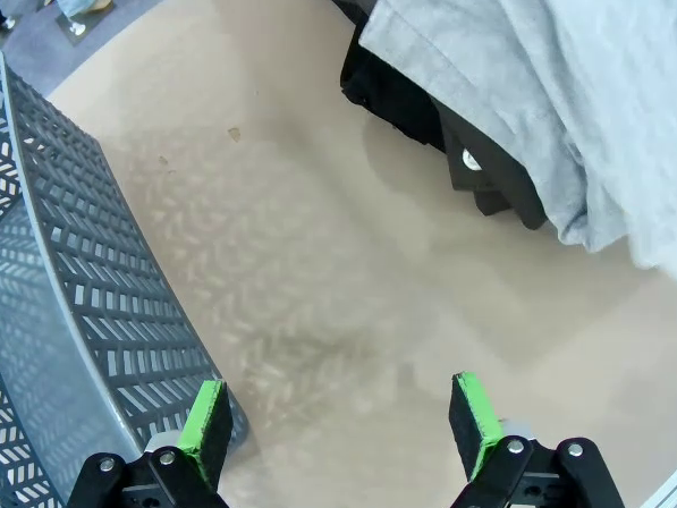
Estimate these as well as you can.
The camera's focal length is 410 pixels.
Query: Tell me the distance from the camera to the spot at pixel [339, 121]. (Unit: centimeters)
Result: 27.4 cm
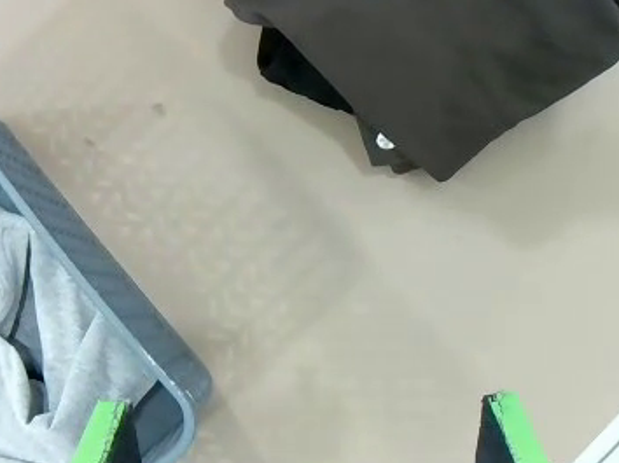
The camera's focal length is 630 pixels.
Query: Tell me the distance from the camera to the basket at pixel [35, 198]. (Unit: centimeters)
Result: 35.9 cm
